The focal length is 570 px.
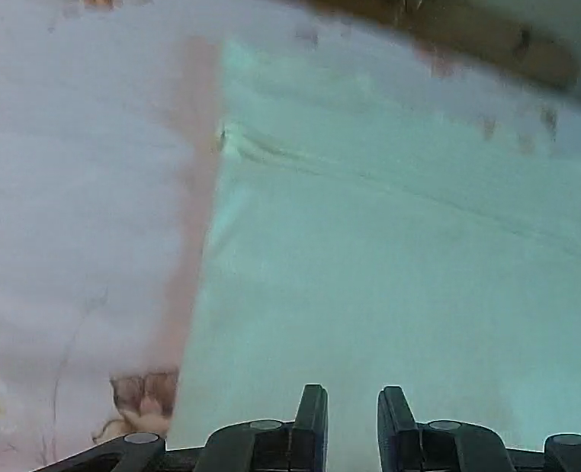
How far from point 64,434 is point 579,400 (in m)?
0.296

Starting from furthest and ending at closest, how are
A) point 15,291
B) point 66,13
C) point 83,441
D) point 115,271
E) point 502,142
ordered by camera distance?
point 502,142 → point 66,13 → point 115,271 → point 15,291 → point 83,441

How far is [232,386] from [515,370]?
17.5cm

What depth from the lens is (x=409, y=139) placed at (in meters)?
0.484

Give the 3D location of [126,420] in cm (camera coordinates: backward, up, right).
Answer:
(-23.4, -7.9, -7.3)

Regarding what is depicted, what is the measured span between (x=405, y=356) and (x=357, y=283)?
0.177ft

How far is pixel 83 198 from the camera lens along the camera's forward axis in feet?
1.058

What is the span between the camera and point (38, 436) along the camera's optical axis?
21.5 centimetres

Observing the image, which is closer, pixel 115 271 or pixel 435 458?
pixel 435 458

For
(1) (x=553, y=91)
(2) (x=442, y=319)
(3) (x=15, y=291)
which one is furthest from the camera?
(1) (x=553, y=91)

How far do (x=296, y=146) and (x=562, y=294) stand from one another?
9.02 inches

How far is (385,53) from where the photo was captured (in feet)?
2.053

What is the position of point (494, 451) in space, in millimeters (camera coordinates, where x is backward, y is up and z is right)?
(-87, -36, 34)

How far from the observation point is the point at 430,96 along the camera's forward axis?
57.5 centimetres

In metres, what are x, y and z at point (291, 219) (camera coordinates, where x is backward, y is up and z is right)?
(-0.359, 0.010, 0.001)

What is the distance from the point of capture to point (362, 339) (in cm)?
30.5

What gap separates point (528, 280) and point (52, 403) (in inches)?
12.86

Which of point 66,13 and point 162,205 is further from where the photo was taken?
point 66,13

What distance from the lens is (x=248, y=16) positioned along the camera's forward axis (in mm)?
584

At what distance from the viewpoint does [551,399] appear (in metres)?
0.312

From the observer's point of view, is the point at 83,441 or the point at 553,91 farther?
the point at 553,91

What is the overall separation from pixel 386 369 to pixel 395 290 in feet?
0.203

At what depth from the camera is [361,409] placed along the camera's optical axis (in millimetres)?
271
